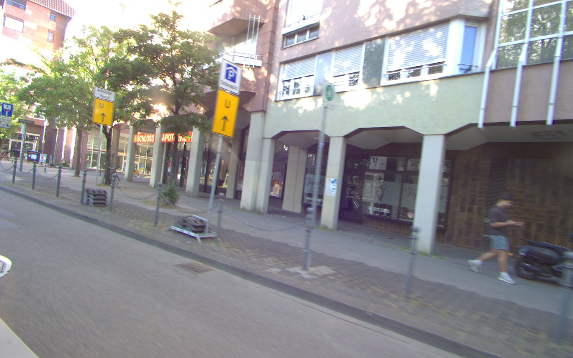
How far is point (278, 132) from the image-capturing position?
475 inches

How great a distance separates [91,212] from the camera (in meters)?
8.00

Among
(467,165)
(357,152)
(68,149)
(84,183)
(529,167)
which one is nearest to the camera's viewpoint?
(529,167)

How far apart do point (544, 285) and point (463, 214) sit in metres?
3.54

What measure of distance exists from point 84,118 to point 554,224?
2201cm

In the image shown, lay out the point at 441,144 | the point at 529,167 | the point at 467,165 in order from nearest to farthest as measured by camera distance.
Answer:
1. the point at 441,144
2. the point at 529,167
3. the point at 467,165

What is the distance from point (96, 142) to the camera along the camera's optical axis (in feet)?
133

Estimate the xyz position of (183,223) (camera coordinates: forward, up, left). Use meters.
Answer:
(6.61, -0.80, 2.34)

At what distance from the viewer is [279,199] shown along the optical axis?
15533 millimetres

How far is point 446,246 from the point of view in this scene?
9.51m

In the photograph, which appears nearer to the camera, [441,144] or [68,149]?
[441,144]

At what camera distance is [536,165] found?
838cm

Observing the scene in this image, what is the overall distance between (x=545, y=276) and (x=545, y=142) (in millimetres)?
4024

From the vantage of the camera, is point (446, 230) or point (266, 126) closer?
point (446, 230)

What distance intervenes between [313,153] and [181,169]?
12783 mm

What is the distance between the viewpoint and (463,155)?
31.7ft

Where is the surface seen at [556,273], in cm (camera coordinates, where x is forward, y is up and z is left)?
(612, -173, -558)

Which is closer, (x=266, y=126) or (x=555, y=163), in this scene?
(x=555, y=163)

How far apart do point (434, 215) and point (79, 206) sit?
10114mm

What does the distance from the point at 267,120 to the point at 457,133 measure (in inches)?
285

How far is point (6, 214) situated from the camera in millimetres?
6989

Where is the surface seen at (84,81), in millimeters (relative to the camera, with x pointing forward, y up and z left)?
(13080, 4499, 9047)

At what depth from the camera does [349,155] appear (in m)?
13.4
